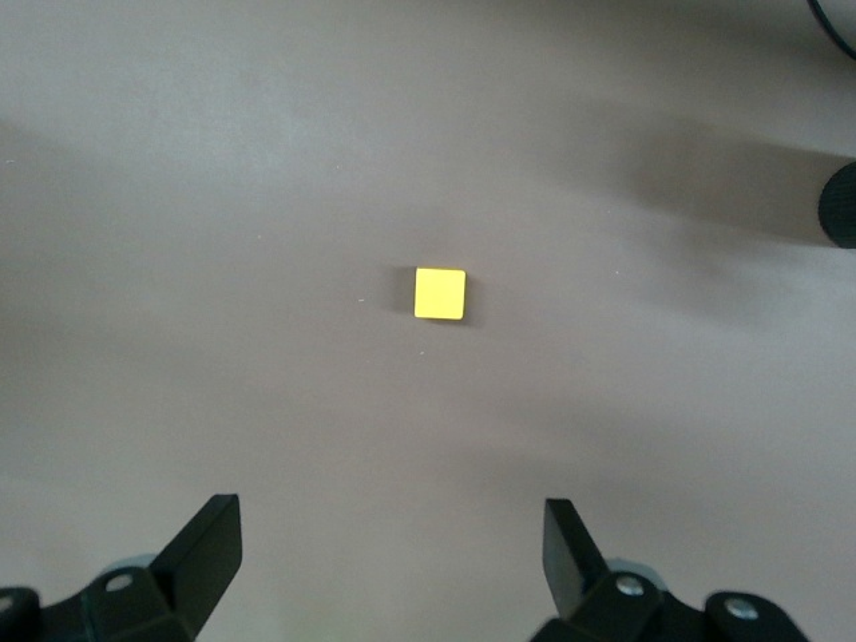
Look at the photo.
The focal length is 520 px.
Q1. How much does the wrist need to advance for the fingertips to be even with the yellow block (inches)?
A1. 14.4

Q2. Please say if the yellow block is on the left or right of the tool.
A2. right

